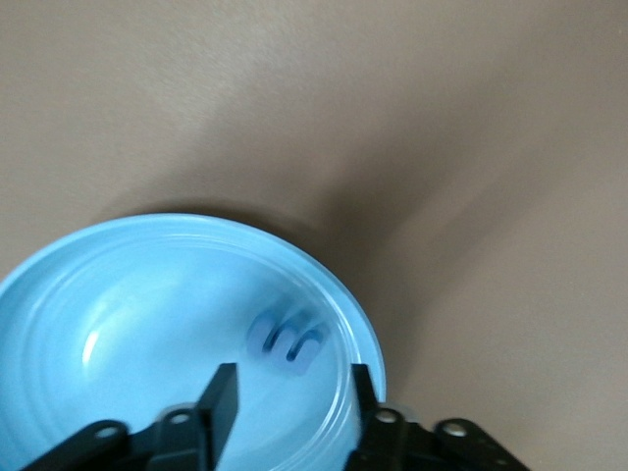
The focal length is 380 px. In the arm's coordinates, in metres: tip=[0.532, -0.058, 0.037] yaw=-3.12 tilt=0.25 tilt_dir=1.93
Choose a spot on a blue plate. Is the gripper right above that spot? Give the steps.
Blue plate: pixel (121, 318)
Where the gripper would land: (291, 339)
Error right in the image ≈ -0.085 m
Error up in the image ≈ 0.015 m
Image right, in the arm's axes = (cos(yaw), sin(yaw)) = (cos(-3.12), sin(-3.12)) = (-1.000, -0.022)
Image up, in the arm's axes = (-sin(yaw), cos(yaw)) = (0.022, -1.000)
Move = error right · image right + error up · image up = -0.085 · (-1.000, -0.022) + 0.015 · (0.022, -1.000) = (0.085, -0.013) m
New position = tip + move = (0.532, -0.058) + (0.085, -0.013) = (0.617, -0.071) m
Distance to move = √(0.085² + (-0.013)²) = 0.086 m
Lined up (within 0.02 m)? 0.086 ≥ 0.02, so no
